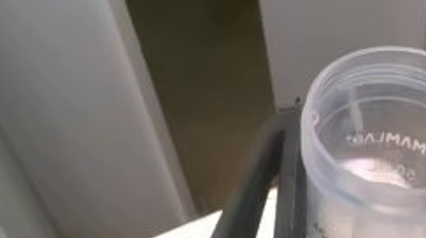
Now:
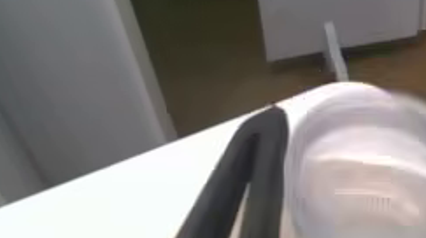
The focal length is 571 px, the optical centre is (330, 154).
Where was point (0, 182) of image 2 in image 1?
[14, 234]
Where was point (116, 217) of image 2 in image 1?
out of view
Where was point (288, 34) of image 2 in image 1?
[295, 81]
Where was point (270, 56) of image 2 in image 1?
[278, 103]
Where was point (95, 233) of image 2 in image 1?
out of view
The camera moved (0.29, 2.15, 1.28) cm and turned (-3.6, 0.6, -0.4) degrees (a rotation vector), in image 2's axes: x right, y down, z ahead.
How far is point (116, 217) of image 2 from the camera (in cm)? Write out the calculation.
Same point in image 1: out of view, so can't triangulate
Depth ≈ 25.2 cm
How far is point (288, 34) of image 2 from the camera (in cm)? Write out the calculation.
Same point in image 1: (295, 81)
Lens distortion: small
With the camera's turn undone = (295, 81) rotated by (3.6, -0.6, 0.4) degrees = (289, 44)
Shift in y = 44 - 34 = 10 px
Pixels from centre = 44 - 154 = -110 px
Depth = (focal length * move down - pixels from centre * move ahead) / shift = (571 * 2.15 - (-110) * 1.28) / 10 = (1227.65 - (-140.8)) / 10 = 1368.45 / 10 = 136.8 cm
